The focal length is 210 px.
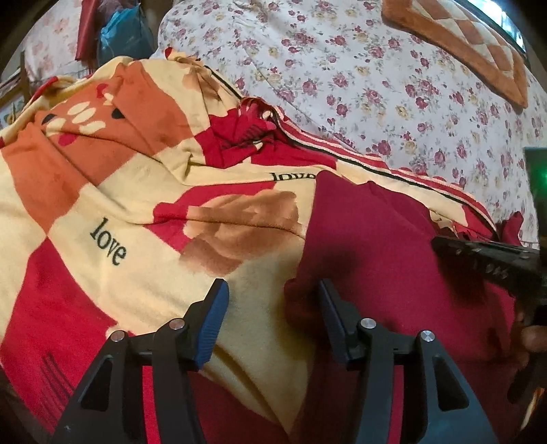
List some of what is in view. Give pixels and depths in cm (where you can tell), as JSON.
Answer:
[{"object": "dark red garment", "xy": [383, 260], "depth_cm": 13.3}, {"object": "blue bag", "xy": [120, 38]}, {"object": "orange checked cushion", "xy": [462, 38]}]

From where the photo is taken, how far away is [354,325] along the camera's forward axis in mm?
74

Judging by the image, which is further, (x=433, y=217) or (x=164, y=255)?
(x=433, y=217)

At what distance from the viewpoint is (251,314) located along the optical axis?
4.69 inches

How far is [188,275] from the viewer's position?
0.140 m

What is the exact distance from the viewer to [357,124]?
0.296 metres

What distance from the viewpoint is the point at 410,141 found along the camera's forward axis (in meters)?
0.276

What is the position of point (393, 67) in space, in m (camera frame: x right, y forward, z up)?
(0.218, 0.248, 0.293)

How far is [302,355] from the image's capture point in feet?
0.350

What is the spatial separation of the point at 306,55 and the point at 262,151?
0.224 meters

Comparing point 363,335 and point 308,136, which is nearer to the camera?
point 363,335

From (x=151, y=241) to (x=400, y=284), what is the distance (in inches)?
7.67

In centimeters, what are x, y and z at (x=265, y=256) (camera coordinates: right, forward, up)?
(-0.6, 15.1, -2.0)

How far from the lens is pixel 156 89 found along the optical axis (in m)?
0.227

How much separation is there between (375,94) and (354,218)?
0.905 feet

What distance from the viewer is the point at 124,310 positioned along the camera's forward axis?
4.29 inches

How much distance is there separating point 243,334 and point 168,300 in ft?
0.180
